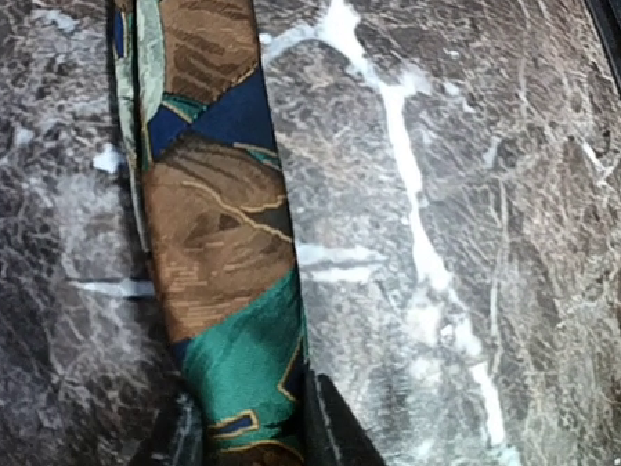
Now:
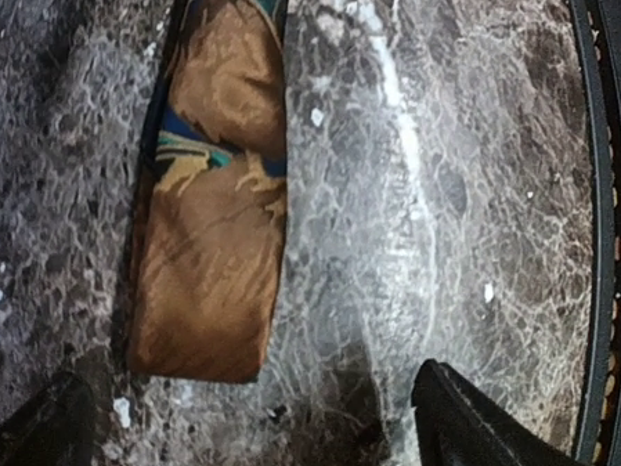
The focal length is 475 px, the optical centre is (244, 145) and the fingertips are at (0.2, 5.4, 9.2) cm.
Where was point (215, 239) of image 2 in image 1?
out of view
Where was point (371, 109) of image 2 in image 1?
[476, 457]
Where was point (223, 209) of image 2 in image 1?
out of view
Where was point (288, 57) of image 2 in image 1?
[382, 431]
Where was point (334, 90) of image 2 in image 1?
[437, 453]
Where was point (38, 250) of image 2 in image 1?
out of view
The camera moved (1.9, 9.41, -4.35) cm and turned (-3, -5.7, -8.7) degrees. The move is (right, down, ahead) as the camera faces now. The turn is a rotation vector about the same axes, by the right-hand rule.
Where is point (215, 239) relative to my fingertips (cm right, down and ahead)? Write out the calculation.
In image 1: out of view, so can't triangulate
Estimated depth ≈ 10.0 cm
Right of the camera = (x − centre x) × depth / focal length = (215 − 244) × 10.0 / 475 = -0.6 cm
Down from the camera = (y − centre y) × depth / focal length = (239 − 145) × 10.0 / 475 = 2.0 cm
From the fingertips = (right, down, depth) − fingertips = (-0.6, 2.0, 10.0) − (0.2, 5.4, 9.2) = (-0.8, -3.4, 0.8) cm
Between the fingers? no
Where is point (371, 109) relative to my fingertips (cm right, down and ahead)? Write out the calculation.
In image 1: (476, 457)
Lens distortion: too large to triangulate
Estimated depth ≈ 13.5 cm
Right of the camera = (x − centre x) × depth / focal length = (371 − 244) × 13.5 / 475 = 3.6 cm
Down from the camera = (y − centre y) × depth / focal length = (109 − 145) × 13.5 / 475 = -1.0 cm
From the fingertips = (right, down, depth) − fingertips = (3.6, -1.0, 13.5) − (0.2, 5.4, 9.2) = (3.4, -6.4, 4.3) cm
Between the fingers? no
